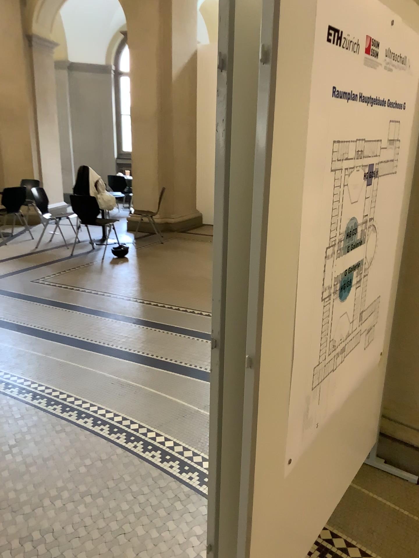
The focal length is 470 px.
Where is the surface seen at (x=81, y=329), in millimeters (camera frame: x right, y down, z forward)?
(-1065, 426, 3824)

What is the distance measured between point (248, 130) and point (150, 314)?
327cm

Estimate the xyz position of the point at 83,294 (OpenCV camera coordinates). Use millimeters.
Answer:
(-1270, 169, 4641)

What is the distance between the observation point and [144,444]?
2.38 metres

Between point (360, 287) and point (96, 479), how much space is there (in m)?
1.48

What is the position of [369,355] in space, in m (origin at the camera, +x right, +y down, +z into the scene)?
(0.63, 0.31, 1.84)

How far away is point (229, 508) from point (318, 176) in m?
0.91

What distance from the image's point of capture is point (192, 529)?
73.1 inches

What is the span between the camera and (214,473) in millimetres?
1202

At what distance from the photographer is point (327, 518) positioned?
185 centimetres

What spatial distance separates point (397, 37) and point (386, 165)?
39 centimetres

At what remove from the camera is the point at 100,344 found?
3.54 metres

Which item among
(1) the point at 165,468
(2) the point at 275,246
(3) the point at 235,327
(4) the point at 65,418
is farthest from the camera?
(4) the point at 65,418

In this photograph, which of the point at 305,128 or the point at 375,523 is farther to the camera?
the point at 375,523

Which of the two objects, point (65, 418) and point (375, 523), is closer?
point (375, 523)

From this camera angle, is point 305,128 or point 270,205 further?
point 305,128

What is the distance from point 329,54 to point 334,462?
1372mm

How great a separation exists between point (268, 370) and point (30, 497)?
1521 mm

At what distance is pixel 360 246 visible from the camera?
1.47 meters

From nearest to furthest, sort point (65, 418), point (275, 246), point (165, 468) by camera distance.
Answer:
1. point (275, 246)
2. point (165, 468)
3. point (65, 418)

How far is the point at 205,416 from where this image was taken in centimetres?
263

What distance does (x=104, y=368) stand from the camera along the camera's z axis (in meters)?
3.17

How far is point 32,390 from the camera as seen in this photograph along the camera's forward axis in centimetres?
288
